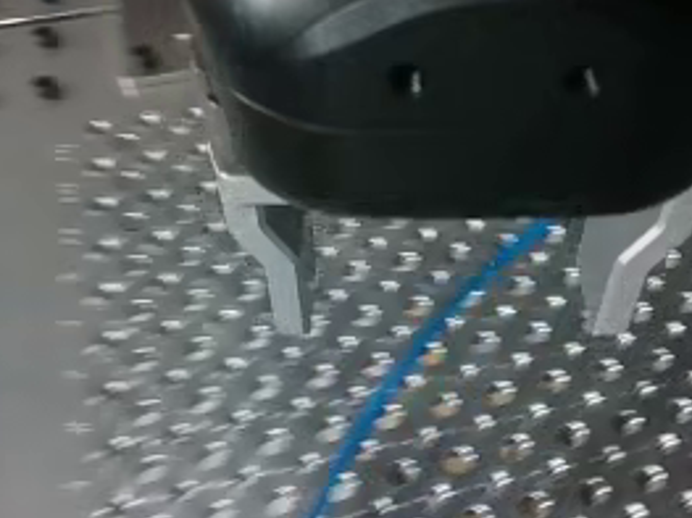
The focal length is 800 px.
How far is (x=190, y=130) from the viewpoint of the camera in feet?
1.121

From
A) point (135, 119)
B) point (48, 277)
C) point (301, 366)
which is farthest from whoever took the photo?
point (135, 119)

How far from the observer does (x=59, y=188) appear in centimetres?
32.6

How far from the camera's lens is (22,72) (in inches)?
14.12

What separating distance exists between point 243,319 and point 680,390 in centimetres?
15.9

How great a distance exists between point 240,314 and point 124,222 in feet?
0.207

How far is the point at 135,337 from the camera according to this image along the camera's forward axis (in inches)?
11.41

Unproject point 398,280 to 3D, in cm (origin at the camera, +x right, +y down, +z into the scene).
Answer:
(2.0, 0.8, 30.2)

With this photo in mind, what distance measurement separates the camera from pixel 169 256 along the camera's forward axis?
30.8 cm

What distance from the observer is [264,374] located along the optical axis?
0.924 feet

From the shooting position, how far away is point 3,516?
257mm

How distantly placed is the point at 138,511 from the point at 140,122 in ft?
0.539

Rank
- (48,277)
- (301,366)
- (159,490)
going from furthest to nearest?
(48,277)
(301,366)
(159,490)

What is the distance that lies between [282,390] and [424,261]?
75mm

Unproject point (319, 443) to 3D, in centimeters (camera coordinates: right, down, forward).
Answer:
(-0.9, 6.2, 26.8)

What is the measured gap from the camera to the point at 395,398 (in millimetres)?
277

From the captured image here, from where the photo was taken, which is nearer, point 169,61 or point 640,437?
point 640,437

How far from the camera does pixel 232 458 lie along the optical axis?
266 millimetres

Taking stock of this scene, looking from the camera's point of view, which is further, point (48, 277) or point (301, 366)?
point (48, 277)

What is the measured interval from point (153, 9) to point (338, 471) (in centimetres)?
23.1

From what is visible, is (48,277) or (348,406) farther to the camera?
(48,277)

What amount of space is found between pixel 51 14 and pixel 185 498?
238 mm

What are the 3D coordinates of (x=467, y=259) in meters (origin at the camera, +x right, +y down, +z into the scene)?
(0.047, 0.000, 0.308)
